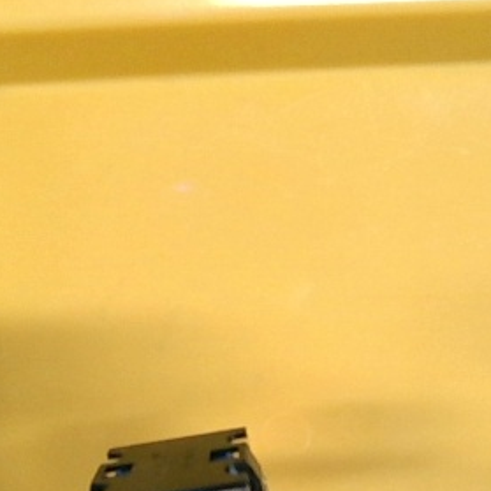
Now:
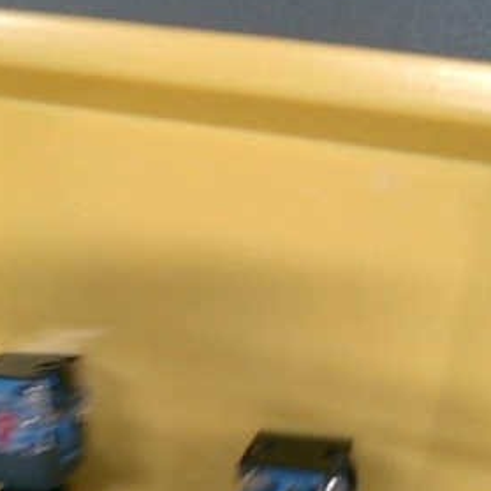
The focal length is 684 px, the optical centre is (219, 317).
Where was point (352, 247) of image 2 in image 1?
[419, 171]
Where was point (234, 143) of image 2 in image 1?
[282, 88]
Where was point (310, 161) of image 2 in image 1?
[363, 91]
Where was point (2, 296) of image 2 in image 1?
[43, 314]
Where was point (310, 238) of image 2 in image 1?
[376, 171]
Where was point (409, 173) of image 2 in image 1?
[461, 85]
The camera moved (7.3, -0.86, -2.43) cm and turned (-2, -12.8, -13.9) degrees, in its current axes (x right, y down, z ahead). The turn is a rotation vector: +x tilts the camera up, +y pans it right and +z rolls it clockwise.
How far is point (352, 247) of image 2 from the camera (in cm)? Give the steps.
Match in image 1: (419, 171)
Lens distortion: small
Corrected for the turn = (419, 171) rotated by (2, 12.8, 13.9) degrees = (638, 208)
Shift in x = 638 - 352 = 286 px
Pixels from centre = 638 - 219 = 419 px
Depth = (focal length × move right - pixels from centre × move ahead) / shift = (684 × 7.3 - 419 × (-2.43)) / 286 = (4993.2 - (-1018.17)) / 286 = 6011.37 / 286 = 21.0 cm
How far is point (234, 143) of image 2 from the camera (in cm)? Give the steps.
Match in image 1: (282, 88)
Lens distortion: small
Corrected for the turn = (282, 88) rotated by (2, 12.8, 13.9) degrees = (504, 90)
Shift in x = 504 - 234 = 270 px
Pixels from centre = 504 - 219 = 285 px
Depth = (focal length × move right - pixels from centre × move ahead) / shift = (684 × 7.3 - 285 × (-2.43)) / 270 = (4993.2 - (-692.55)) / 270 = 5685.75 / 270 = 21.1 cm
